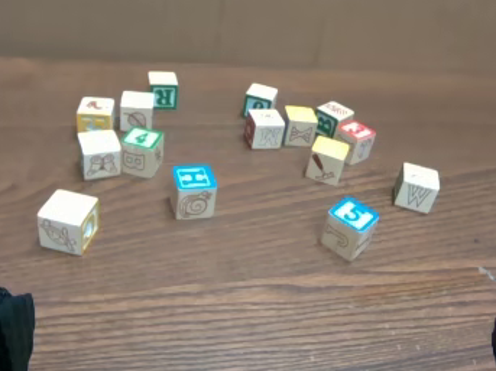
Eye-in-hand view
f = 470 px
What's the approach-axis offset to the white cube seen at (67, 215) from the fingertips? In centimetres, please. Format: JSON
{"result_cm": 18.8}

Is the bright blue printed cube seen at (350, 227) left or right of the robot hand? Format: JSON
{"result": "right"}

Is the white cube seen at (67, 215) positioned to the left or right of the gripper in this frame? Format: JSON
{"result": "left"}

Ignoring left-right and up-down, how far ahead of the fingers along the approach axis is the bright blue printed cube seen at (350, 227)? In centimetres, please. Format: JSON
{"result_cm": 21.4}

